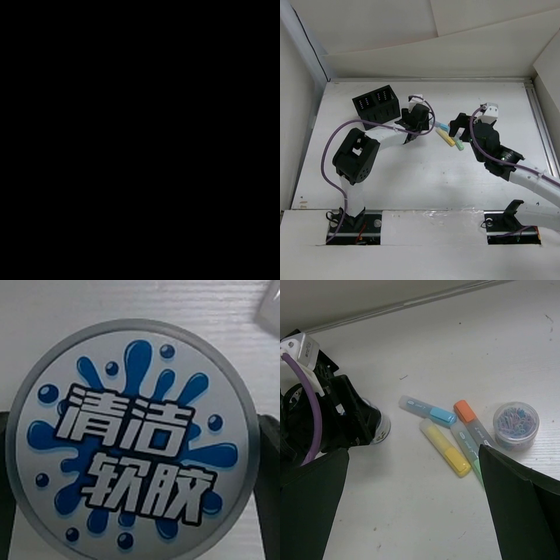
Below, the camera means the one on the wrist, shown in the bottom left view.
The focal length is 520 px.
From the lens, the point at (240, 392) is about 13.0 cm away.
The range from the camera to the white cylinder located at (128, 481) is 13.1 cm.
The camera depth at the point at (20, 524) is 20.1 cm.
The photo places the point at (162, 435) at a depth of 13.0 cm.
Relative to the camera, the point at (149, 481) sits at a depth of 13.1 cm.
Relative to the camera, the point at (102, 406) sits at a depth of 13.0 cm.
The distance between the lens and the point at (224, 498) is 13.1 cm.
